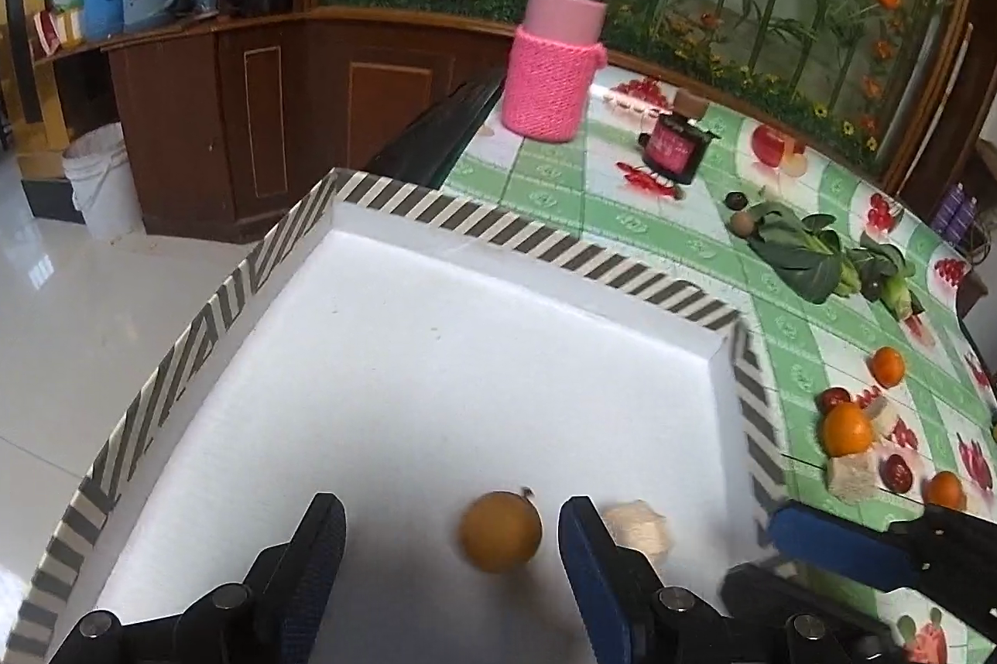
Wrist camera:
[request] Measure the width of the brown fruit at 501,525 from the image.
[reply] Probably around 2.6 centimeters.
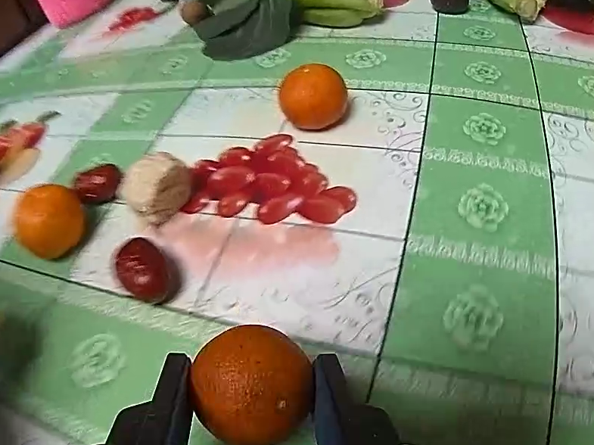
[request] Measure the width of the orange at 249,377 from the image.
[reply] Probably around 3.0 centimeters.
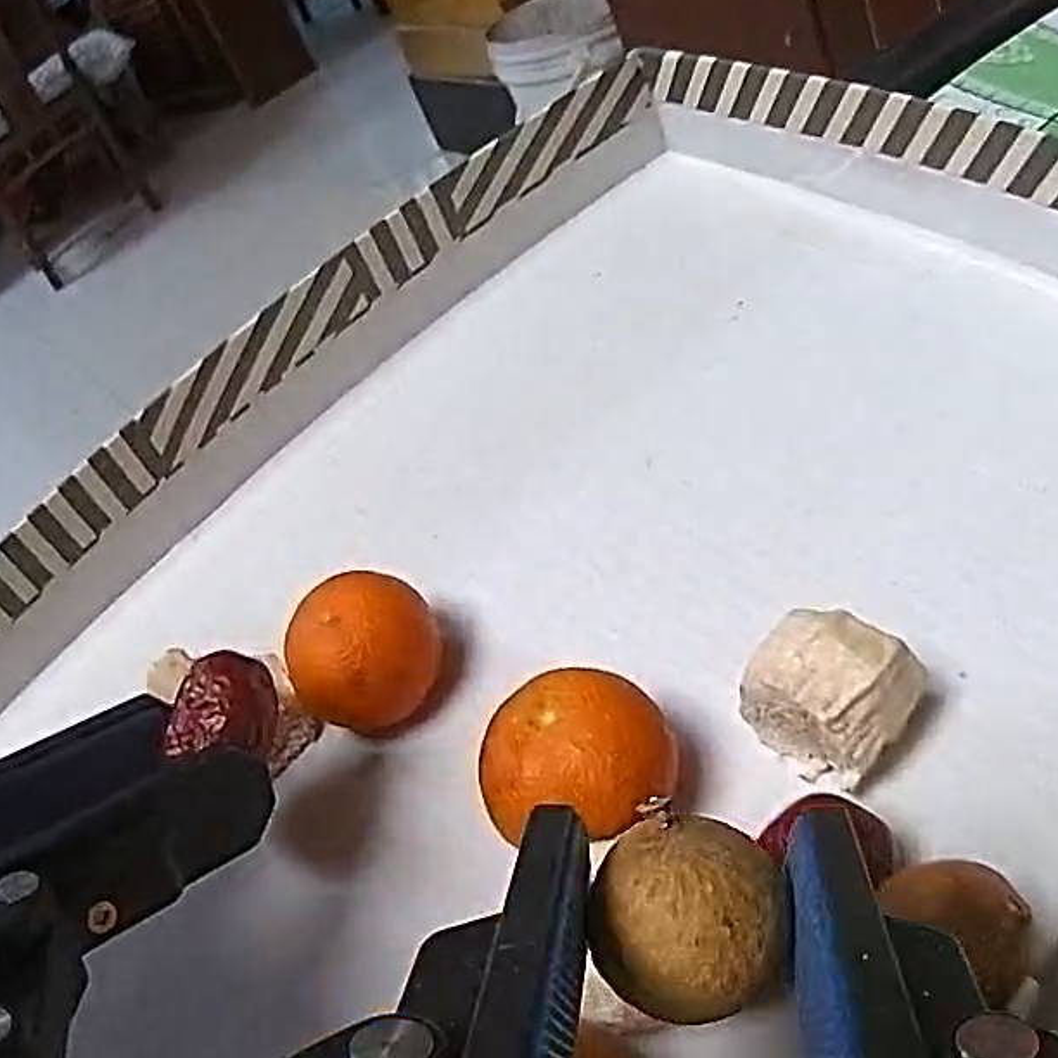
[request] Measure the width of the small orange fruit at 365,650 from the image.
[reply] Probably around 3.0 centimeters.
